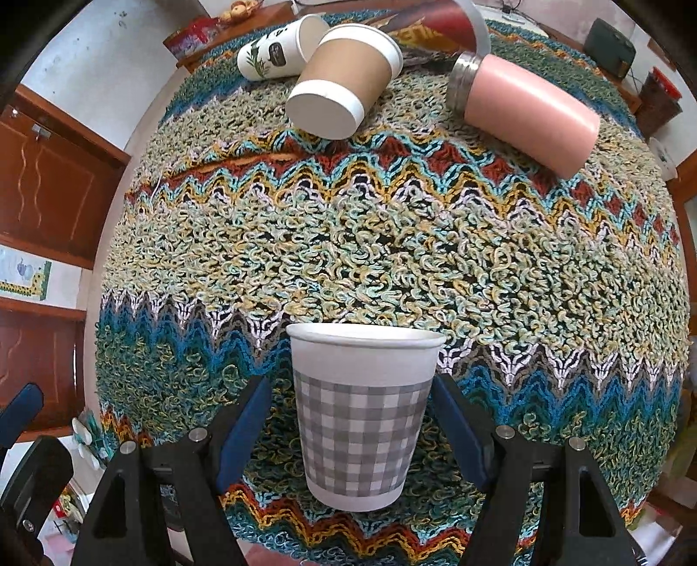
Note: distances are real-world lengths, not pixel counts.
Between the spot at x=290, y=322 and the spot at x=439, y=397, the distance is 0.10 m.
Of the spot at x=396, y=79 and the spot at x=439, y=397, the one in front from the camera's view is the spot at x=439, y=397.
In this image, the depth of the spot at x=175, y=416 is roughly 0.18 m.
